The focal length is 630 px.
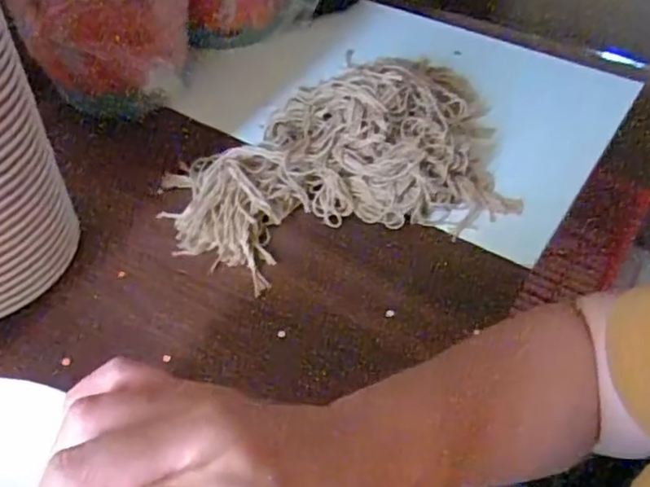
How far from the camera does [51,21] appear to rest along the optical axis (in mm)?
555

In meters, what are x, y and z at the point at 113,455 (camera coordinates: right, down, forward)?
(-0.062, 0.062, 0.185)

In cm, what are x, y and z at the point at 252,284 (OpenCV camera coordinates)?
(-5.6, 3.2, 49.0)

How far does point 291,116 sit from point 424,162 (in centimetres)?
14.3

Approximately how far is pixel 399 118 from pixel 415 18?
32.3 cm

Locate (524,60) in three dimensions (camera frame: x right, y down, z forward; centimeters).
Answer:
(27.0, -24.8, 85.2)

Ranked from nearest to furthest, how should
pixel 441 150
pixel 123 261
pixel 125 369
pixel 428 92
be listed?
pixel 125 369
pixel 123 261
pixel 441 150
pixel 428 92

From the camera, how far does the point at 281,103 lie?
66.2cm

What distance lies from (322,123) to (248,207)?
0.386 feet

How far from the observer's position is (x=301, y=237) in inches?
20.99

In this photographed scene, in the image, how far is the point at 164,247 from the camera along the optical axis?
1.697 ft

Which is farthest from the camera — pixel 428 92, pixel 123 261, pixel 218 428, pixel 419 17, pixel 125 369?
pixel 419 17

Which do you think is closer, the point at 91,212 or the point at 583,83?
the point at 91,212

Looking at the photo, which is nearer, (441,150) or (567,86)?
(441,150)

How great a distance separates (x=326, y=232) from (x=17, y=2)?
1.087 feet

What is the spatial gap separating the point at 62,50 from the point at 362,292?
1.140 ft

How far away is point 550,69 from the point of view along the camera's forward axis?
86.0cm

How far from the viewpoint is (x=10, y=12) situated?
54.7 centimetres

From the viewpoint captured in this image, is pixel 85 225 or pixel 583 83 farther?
pixel 583 83

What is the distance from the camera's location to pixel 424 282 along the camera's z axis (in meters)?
0.51

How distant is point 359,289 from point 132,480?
1.081 feet

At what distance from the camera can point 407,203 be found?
0.53m

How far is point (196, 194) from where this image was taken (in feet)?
1.82
